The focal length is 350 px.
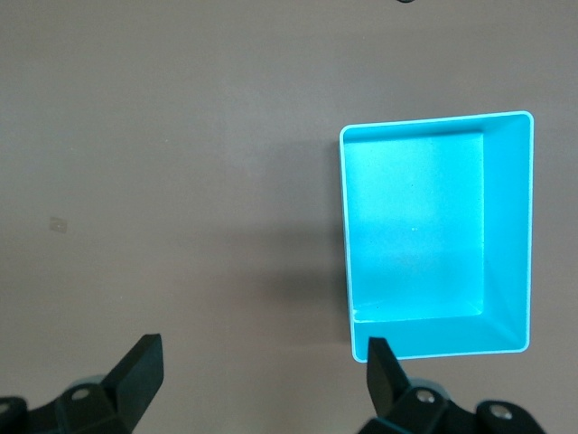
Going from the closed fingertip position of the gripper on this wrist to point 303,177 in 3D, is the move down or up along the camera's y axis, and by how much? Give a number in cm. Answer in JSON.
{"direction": "up", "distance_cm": 12.3}

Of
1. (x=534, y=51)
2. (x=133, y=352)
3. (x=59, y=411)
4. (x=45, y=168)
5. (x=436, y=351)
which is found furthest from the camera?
(x=45, y=168)

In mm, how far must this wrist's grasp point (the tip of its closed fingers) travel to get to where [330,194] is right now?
401

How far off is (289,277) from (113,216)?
300 mm

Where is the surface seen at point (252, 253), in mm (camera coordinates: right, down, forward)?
(-62, 56, 562)

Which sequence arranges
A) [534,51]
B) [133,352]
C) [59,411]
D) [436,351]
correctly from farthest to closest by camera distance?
[534,51], [436,351], [133,352], [59,411]

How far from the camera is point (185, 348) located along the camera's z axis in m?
0.588

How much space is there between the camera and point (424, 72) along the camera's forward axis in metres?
0.518

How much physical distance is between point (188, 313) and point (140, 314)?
8.1 cm

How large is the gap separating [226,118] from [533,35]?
469mm

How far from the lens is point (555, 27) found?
50.5cm

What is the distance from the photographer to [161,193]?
0.552 meters

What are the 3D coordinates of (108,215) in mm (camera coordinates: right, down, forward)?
(-294, -4, 559)

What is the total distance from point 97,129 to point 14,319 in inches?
14.01

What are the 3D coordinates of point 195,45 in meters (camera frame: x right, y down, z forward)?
(-0.143, -0.259, 0.520)

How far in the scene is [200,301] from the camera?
576 mm

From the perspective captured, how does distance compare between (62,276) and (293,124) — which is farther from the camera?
(62,276)

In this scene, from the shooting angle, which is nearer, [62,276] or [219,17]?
[219,17]

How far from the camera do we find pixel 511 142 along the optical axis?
46.9 centimetres

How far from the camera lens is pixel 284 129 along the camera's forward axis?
53.4 centimetres

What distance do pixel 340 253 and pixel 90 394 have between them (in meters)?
0.473

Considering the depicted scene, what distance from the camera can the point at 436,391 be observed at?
10.7 centimetres

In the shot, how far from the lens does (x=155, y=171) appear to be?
1.798 feet

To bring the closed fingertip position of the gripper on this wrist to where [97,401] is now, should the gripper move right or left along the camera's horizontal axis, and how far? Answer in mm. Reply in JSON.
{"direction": "left", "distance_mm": 47}

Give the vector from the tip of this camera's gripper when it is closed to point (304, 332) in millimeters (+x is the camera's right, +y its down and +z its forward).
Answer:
(33, 129, 415)

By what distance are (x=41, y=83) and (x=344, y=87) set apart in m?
0.466
